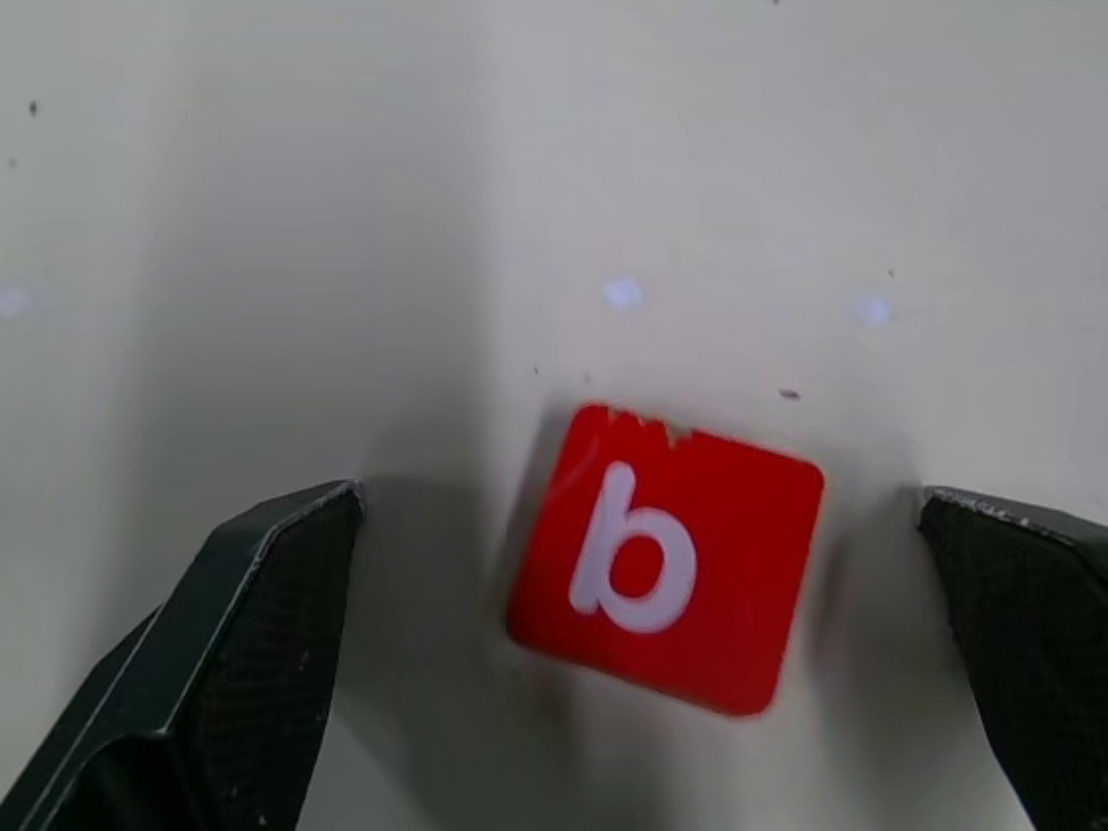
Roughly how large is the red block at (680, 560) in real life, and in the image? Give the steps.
Actual size ≈ 3.1 cm
Edge pixels: (538, 516), (795, 596)
Size in the image = √((795 - 538)² + (596 - 516)²) = 269 px
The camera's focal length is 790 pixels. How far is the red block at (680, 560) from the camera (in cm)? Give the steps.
Distance from the camera = focal length · actual size / size in the image = 790 · 3.1 / 269 = 9.1 cm
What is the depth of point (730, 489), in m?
0.092
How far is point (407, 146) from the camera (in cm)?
11.7
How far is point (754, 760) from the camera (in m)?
0.094
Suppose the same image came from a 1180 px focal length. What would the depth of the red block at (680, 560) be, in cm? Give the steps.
Distance from the camera = focal length · actual size / size in the image = 1180 · 3.1 / 269 = 13.6 cm
